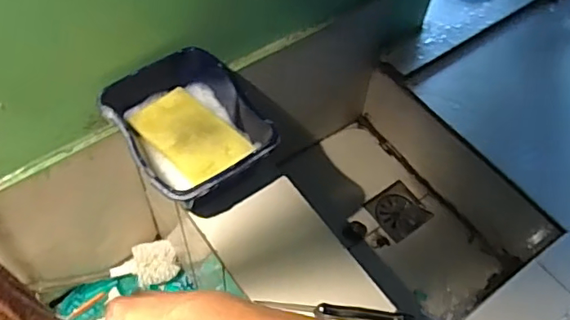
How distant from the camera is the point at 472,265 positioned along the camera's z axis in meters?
1.057

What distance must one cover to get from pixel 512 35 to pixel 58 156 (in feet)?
3.120

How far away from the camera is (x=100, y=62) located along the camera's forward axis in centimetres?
71.1

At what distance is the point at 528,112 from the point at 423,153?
0.742 ft

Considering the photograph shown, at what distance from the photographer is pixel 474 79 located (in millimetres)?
1059

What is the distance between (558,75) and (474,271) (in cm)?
43.5

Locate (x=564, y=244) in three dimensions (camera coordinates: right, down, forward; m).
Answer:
(0.458, 0.138, 0.883)

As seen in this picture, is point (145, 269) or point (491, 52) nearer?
point (145, 269)

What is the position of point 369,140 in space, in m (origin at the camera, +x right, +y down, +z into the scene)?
(0.193, -0.046, 1.229)

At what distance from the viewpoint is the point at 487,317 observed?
2.665ft

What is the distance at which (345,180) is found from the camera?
114.2 cm

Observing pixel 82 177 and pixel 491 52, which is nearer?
pixel 82 177

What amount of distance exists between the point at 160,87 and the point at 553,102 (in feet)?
2.482

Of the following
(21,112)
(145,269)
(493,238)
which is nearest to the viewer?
(21,112)

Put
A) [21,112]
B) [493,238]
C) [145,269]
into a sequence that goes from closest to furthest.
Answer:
[21,112] → [145,269] → [493,238]

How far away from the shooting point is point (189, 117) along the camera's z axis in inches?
28.16

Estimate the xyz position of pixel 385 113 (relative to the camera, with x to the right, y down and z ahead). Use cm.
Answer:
(22.3, -10.3, 120.3)

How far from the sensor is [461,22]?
1.151m

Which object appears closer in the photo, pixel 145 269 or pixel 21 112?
pixel 21 112

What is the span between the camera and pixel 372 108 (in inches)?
47.91

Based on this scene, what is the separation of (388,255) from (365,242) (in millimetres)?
51

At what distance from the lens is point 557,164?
0.969 meters

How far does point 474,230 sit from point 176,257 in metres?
0.596
